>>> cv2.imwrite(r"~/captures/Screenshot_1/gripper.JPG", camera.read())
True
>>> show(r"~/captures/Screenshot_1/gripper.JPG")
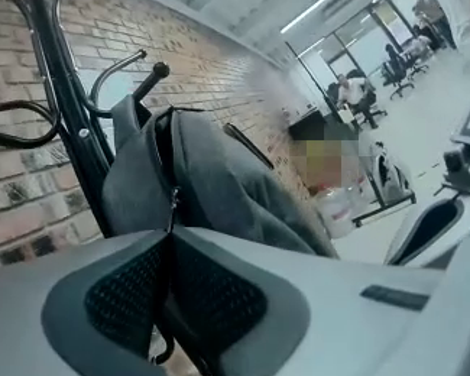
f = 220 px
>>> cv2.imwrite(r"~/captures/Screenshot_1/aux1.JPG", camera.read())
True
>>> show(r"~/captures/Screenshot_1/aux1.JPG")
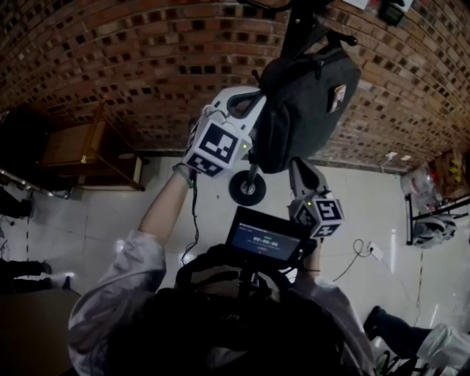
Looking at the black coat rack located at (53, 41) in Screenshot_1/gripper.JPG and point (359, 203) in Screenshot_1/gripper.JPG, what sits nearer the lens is the black coat rack located at (53, 41) in Screenshot_1/gripper.JPG.
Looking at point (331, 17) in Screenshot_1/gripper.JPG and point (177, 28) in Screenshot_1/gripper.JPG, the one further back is point (331, 17) in Screenshot_1/gripper.JPG.
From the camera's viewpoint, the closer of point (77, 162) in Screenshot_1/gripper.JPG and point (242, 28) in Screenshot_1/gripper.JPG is point (77, 162) in Screenshot_1/gripper.JPG.
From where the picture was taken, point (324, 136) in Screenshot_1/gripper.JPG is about 8.2 feet away.
